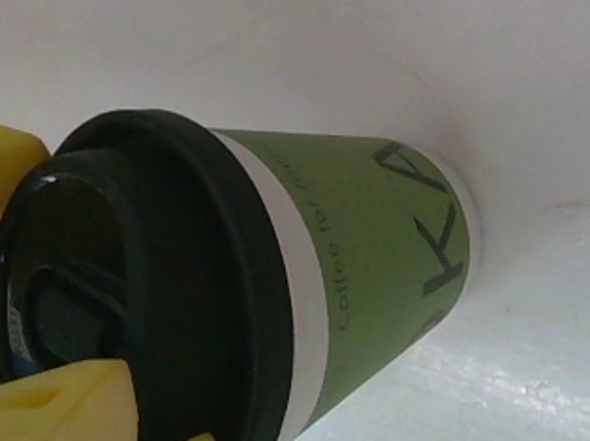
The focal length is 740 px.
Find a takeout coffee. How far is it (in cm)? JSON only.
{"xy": [344, 276], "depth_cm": 15.6}
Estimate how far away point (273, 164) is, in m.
0.16
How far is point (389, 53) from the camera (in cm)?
25.2
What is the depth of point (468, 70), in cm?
23.4
